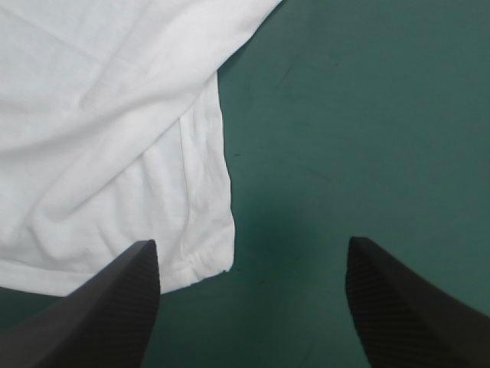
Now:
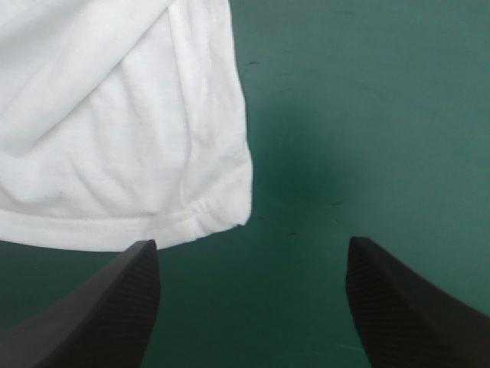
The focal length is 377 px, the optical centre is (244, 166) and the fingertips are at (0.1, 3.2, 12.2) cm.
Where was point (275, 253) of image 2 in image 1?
[251, 298]
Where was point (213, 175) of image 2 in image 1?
[206, 234]
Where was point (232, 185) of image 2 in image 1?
[220, 241]
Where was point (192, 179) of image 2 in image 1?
[189, 237]
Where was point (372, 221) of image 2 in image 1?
[324, 272]
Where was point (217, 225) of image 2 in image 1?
[207, 272]
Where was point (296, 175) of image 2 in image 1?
[267, 235]
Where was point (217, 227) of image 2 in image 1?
[207, 273]
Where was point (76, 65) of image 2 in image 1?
[111, 154]
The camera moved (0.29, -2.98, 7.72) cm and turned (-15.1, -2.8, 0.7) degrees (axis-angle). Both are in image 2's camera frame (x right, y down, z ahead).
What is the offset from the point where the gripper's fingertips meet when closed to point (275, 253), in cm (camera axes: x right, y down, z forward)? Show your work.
Same point in image 1: (251, 298)
Lens distortion: small
Corrected for the turn = (251, 298) rotated by (15.1, 2.8, -0.7) degrees = (270, 194)
Parallax in y = 194 - 253 = -59 px
Pixels from centre = 194 - 166 = 28 px
Depth = (focal length * move down - pixels from centre * move ahead) / parallax = (377 * (-2.98) - 28 * 7.72) / (-59) = (-1123.46 - 216.16) / (-59) = -1339.62 / (-59) = 22.7 cm
Right of the camera = (x - centre x) * depth / focal length = (275 - 244) * 22.7 / 377 = 1.9 cm
Down from the camera = (y - centre y) * depth / focal length = (253 - 166) * 22.7 / 377 = 5.2 cm
Offset = (right, down, depth) - fingertips = (1.9, 5.2, 22.7) - (0.1, 3.2, 12.2) = (1.8, 2.0, 10.5) cm
Is that point where the fingertips would close? no
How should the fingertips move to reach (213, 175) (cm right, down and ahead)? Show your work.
Same point in image 1: (206, 234)
Lens distortion: small
Corrected for the turn = (206, 234) rotated by (15.1, 2.8, -0.7) degrees = (225, 134)
Parallax in y = 134 - 175 = -41 px
Pixels from centre = 134 - 166 = -32 px
Depth = (focal length * move down - pixels from centre * move ahead) / parallax = (377 * (-2.98) - (-32) * 7.72) / (-41) = (-1123.46 - (-247.04)) / (-41) = -876.42 / (-41) = 21.4 cm
Right of the camera = (x - centre x) * depth / focal length = (213 - 244) * 21.4 / 377 = -1.8 cm
Down from the camera = (y - centre y) * depth / focal length = (175 - 166) * 21.4 / 377 = 0.5 cm
Offset = (right, down, depth) - fingertips = (-1.8, 0.5, 21.4) - (0.1, 3.2, 12.2) = (-1.9, -2.7, 9.2) cm
Is that point where the fingertips would close? no
